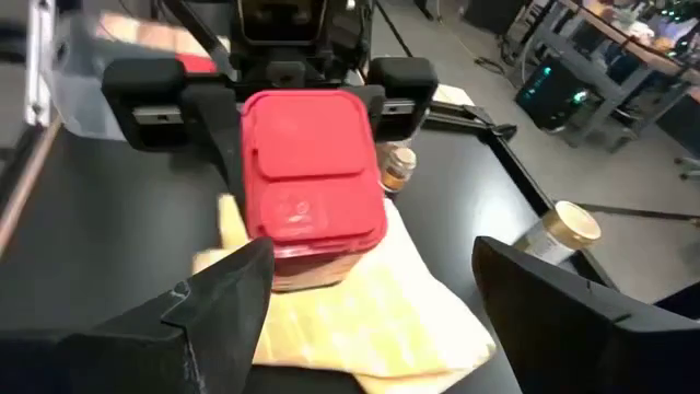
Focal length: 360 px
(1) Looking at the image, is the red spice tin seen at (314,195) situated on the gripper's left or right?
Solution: left
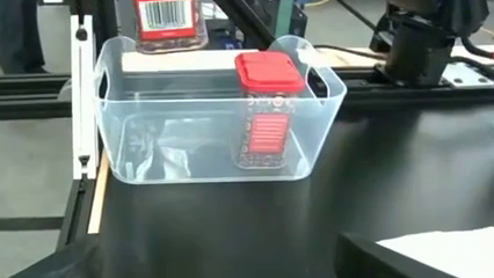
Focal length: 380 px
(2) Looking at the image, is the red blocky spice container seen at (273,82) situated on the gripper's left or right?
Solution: right
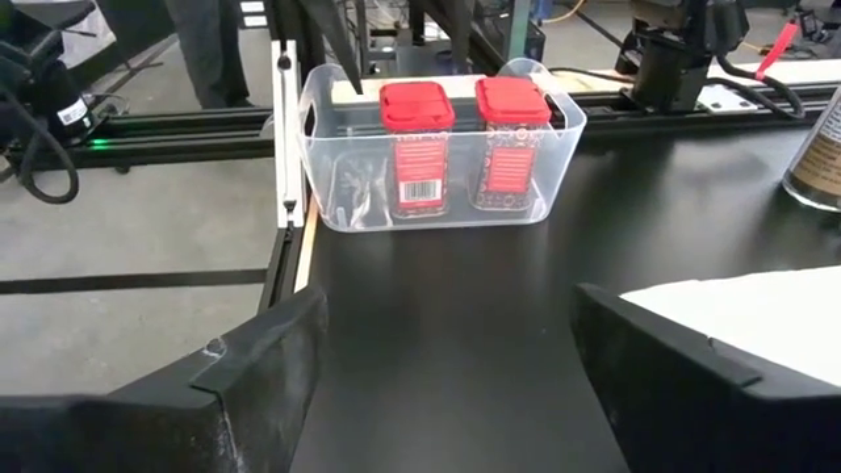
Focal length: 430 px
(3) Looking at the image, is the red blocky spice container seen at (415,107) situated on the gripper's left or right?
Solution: left
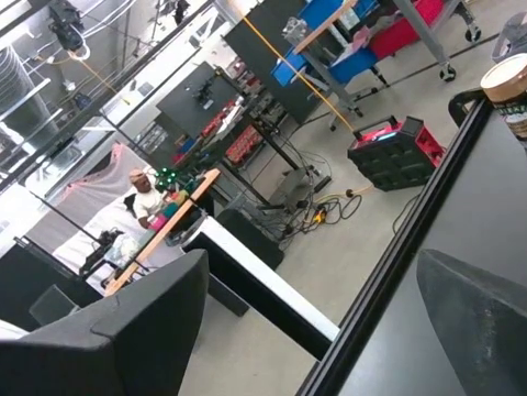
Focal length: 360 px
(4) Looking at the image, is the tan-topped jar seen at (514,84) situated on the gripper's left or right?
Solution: right
